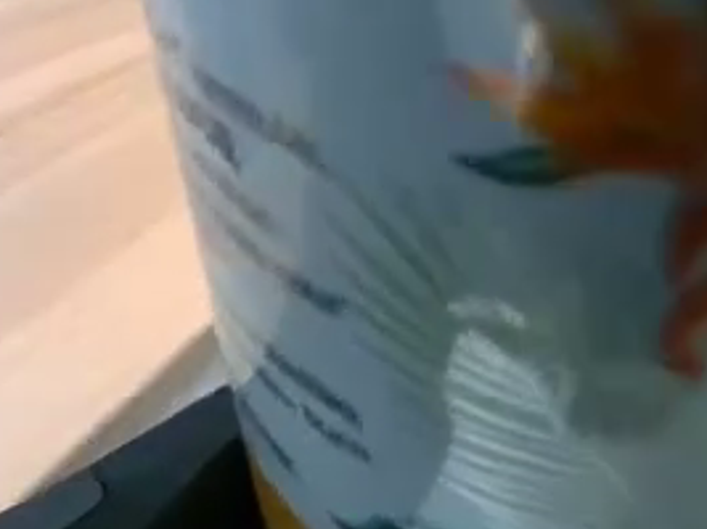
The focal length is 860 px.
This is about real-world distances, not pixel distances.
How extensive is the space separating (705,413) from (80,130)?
0.222m

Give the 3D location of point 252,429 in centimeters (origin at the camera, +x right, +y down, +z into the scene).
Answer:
(-0.9, 1.4, 7.6)

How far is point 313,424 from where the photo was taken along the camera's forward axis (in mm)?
65

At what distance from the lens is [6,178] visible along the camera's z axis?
0.728ft

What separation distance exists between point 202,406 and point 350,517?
2.9 cm

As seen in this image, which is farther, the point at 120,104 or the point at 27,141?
the point at 120,104

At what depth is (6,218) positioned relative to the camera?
20.5cm

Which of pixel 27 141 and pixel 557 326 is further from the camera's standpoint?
pixel 27 141

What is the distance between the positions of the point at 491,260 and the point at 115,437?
0.112 m

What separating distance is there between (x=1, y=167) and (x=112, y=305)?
2.85 inches

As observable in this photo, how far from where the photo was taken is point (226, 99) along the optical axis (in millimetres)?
52

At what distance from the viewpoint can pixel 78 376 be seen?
0.517ft

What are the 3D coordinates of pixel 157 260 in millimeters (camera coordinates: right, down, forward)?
(-42, -1, 191)

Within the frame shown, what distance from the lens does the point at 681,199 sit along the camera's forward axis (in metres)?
0.042

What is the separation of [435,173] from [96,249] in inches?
6.27

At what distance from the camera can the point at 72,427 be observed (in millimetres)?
146

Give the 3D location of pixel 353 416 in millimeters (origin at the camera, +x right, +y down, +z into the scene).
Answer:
(0, 11, 61)

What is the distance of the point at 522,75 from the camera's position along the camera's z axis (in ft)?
0.133

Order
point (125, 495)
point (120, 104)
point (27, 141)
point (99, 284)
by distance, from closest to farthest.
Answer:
point (125, 495), point (99, 284), point (27, 141), point (120, 104)

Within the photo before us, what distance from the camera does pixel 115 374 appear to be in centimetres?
15.9

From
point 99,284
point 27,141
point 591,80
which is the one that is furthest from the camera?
point 27,141

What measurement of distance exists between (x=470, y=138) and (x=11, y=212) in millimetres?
184

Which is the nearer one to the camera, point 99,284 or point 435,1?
point 435,1
